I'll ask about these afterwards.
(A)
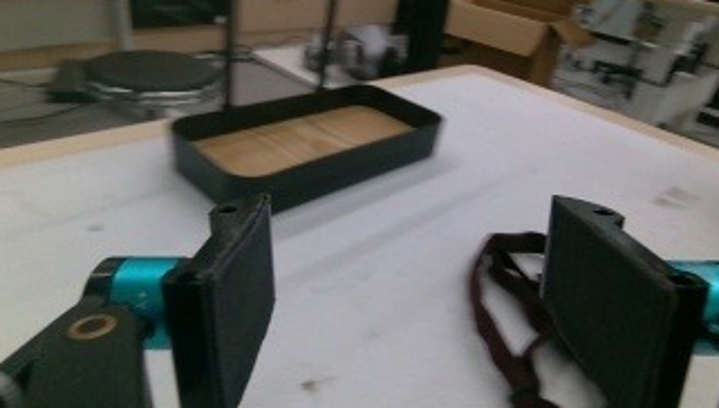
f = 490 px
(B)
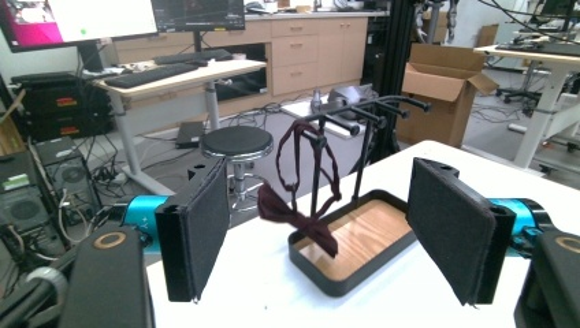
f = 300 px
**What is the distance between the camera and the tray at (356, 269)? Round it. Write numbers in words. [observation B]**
Thirty-four centimetres

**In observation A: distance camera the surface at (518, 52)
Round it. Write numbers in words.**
One hundred eighty-eight centimetres

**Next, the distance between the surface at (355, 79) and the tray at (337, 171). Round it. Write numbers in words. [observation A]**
Two hundred twenty-four centimetres

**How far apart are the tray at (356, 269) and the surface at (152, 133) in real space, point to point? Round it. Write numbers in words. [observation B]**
Two hundred forty-two centimetres

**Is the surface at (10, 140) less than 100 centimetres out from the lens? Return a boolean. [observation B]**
False

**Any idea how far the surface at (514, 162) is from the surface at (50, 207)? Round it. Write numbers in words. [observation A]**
Thirty-four centimetres

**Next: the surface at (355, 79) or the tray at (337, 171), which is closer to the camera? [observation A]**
The tray at (337, 171)

